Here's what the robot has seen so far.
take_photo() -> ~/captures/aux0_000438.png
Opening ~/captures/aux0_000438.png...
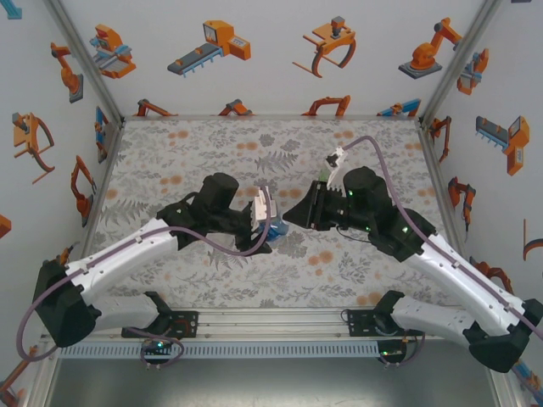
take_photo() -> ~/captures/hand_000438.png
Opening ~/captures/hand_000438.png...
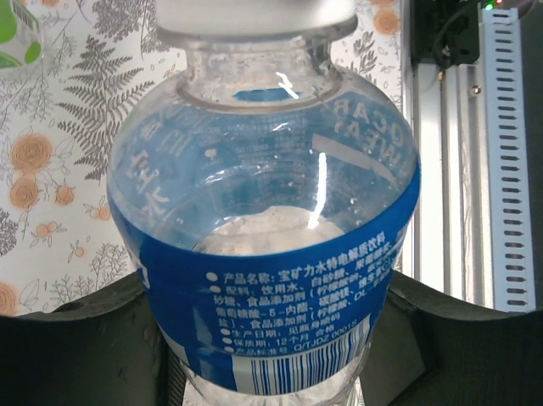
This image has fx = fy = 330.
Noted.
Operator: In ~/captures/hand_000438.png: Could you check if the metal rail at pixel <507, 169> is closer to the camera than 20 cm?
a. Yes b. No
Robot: b.
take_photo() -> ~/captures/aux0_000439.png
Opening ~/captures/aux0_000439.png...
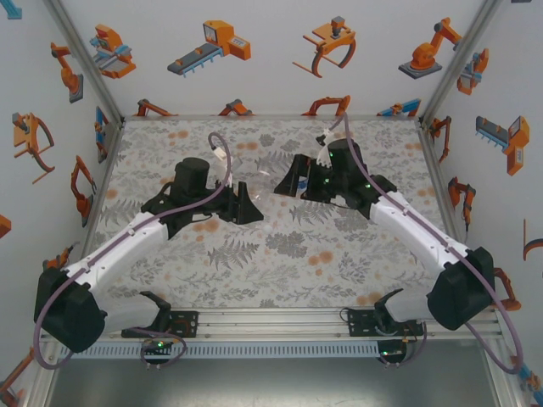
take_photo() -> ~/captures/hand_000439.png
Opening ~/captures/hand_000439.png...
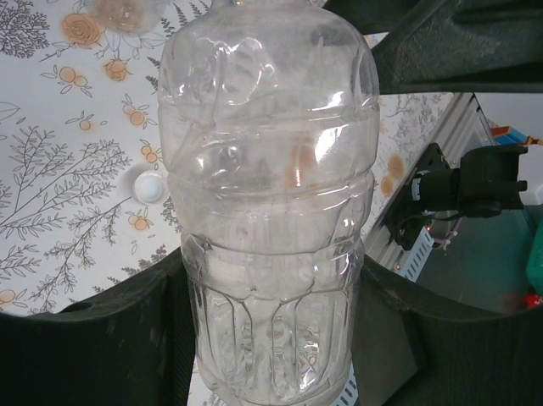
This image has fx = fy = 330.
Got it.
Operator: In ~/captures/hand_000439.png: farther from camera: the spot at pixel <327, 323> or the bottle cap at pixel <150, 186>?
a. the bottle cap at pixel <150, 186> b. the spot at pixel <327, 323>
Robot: a.
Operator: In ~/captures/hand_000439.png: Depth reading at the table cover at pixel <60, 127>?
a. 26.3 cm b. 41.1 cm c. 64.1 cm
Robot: a.
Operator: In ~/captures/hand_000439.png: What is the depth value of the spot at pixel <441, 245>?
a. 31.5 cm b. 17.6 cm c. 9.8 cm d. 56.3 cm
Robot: d.
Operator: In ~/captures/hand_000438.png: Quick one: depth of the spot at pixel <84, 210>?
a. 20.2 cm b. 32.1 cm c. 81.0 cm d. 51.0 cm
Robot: b.
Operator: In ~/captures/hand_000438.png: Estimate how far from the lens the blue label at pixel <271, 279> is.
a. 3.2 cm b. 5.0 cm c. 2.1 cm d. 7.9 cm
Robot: b.
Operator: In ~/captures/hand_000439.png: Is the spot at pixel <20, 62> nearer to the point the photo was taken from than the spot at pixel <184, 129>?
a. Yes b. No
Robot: b.
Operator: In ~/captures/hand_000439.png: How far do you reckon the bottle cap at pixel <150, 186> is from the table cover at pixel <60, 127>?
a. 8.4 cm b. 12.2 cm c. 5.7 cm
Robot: a.
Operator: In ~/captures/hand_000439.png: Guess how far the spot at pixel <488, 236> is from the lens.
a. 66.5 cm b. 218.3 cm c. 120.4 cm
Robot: a.
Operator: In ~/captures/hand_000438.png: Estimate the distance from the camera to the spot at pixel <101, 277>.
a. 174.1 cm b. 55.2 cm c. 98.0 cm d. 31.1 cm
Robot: d.
